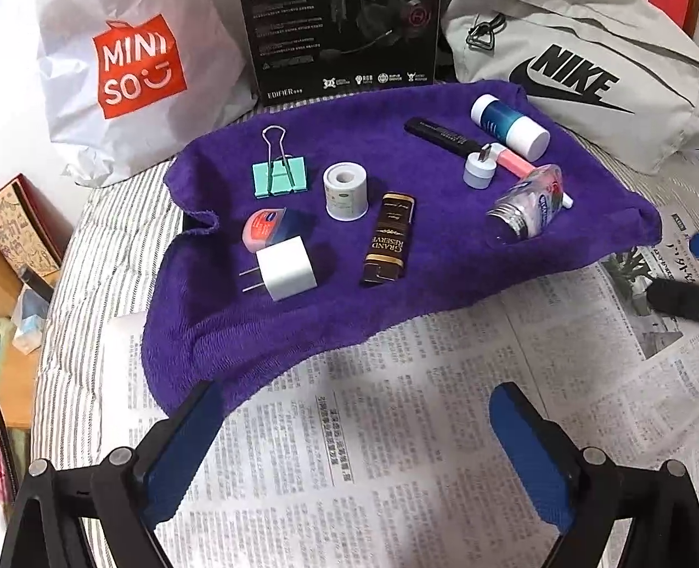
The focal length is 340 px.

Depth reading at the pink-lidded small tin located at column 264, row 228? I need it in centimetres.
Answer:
~21.1cm
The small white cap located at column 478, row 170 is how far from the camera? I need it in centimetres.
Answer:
~23.1cm
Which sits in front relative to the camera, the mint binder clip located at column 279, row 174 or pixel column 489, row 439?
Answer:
pixel column 489, row 439
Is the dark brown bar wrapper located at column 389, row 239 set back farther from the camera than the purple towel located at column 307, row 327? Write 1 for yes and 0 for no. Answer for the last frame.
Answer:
1
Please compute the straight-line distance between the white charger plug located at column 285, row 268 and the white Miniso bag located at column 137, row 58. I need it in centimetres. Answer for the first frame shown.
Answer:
~23.1cm
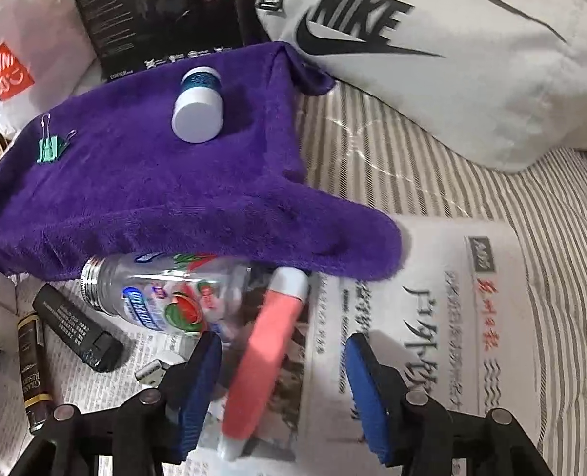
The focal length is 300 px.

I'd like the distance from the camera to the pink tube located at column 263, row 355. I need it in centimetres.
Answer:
~11.2cm
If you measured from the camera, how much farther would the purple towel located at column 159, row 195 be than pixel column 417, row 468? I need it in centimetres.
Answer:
~13.5cm
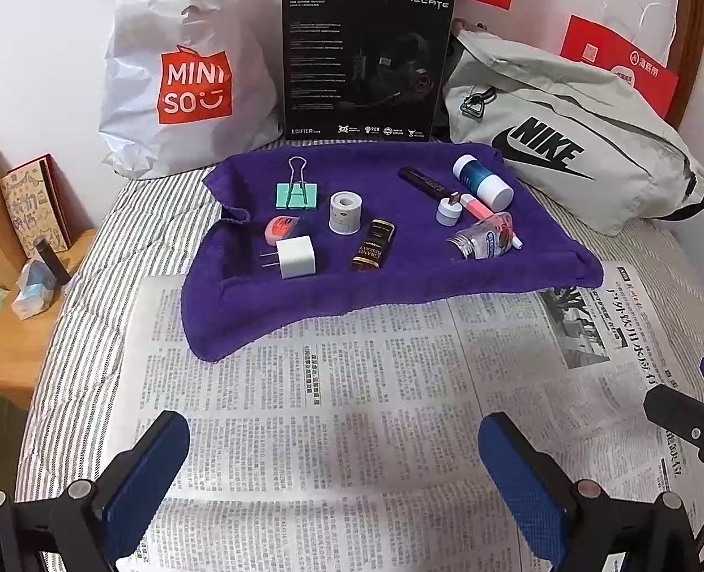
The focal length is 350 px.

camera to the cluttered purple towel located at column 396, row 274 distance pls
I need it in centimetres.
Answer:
~25.9cm
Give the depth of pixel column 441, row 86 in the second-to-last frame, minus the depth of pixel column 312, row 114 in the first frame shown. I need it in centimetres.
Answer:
-11.5cm
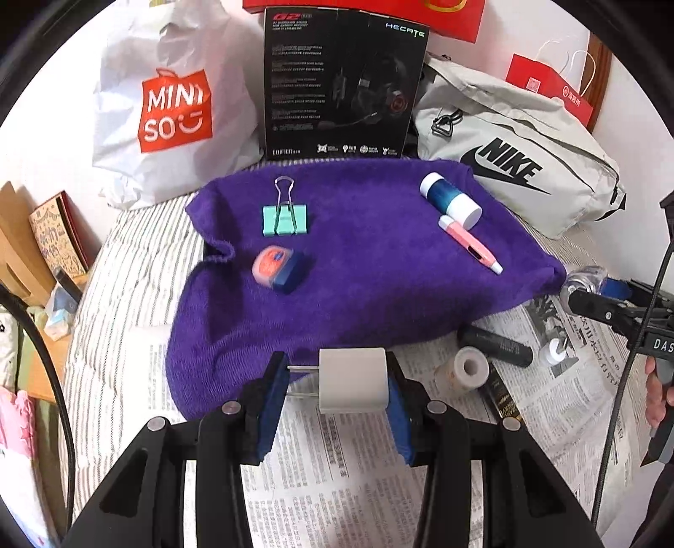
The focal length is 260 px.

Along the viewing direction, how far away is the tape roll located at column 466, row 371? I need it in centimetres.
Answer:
~15.7cm
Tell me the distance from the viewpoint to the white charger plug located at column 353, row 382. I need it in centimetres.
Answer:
~9.9cm
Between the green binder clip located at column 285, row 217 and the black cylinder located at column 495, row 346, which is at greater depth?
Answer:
the green binder clip
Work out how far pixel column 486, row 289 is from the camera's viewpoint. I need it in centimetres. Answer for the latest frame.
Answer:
~17.9cm
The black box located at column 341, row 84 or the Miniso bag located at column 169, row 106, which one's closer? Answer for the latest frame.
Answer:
the Miniso bag
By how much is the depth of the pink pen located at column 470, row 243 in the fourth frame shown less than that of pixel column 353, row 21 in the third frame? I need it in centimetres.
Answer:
9.4cm
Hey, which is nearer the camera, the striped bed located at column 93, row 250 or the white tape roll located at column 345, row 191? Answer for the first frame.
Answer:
the white tape roll
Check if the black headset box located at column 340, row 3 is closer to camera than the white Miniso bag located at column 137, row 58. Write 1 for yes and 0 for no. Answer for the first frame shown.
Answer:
0
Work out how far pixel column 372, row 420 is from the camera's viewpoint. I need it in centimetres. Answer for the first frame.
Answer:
~16.7cm
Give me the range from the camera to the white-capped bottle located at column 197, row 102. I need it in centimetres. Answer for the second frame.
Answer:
~18.2cm
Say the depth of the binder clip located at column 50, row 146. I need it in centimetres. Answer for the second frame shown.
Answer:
~23.1cm
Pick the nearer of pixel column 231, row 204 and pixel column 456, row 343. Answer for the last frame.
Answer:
pixel column 456, row 343
